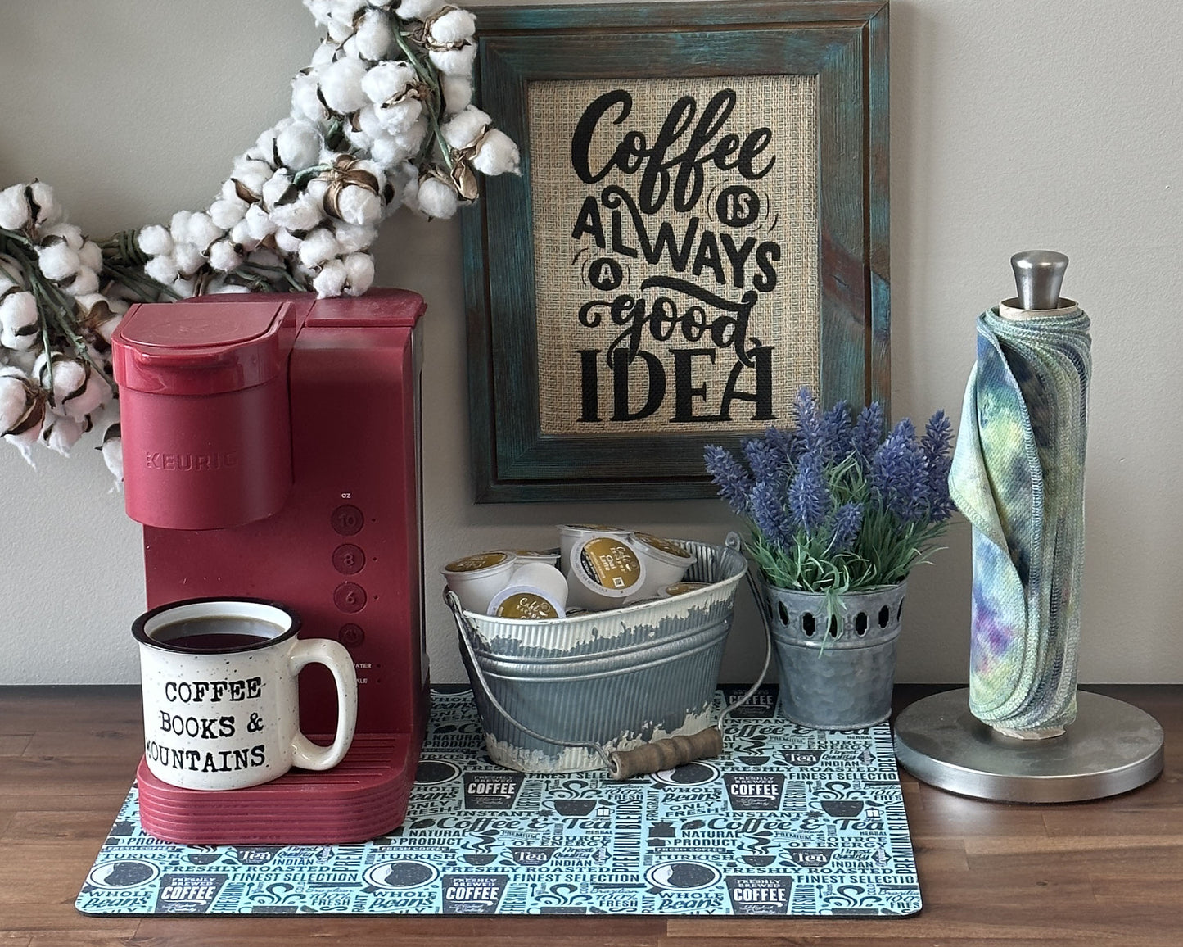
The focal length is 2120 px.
How wide is the red coffee maker near (286, 527) from the gripper's point of view?
[A] 154 mm
[B] 93 mm
Answer:
A
How wide should I open the fingers to get around the white ceramic mug near (233, 693)?
[A] 121 mm
[B] 82 mm
Answer:
A
Determine the distance from the white ceramic mug near (233, 693) to the rolled fabric towel near (1023, 513).
[A] 450 mm
[B] 804 mm
Answer:
A
ok so the blue counter mat near (566, 842) or the red coffee maker near (286, 527), which is the big one
[A] the blue counter mat
[B] the red coffee maker
Answer:
A
